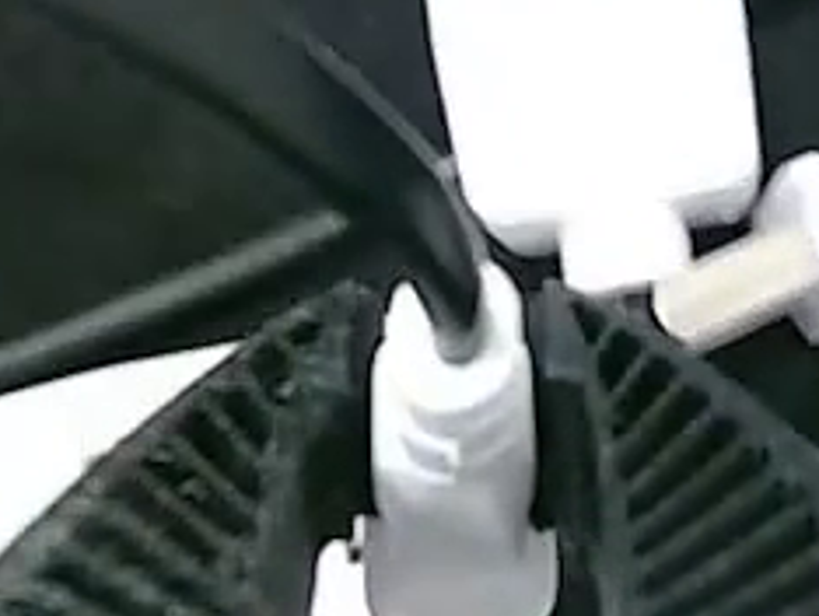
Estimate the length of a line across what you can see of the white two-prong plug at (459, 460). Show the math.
Real span ≈ 1.2 cm
Endpoints: (372, 473), (532, 451)
Apparent span = √((532 - 372)² + (473 - 451)²) = 162 px
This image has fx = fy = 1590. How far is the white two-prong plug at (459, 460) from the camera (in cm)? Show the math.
Depth = focal length × real span / apparent span = 1590 × 1.2 / 162 = 11.8 cm
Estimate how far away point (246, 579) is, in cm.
9.8
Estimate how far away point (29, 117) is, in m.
0.181
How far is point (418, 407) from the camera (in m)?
0.114
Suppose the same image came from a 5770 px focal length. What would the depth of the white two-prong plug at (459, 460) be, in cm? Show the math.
Depth = focal length × real span / apparent span = 5770 × 1.2 / 162 = 42.7 cm
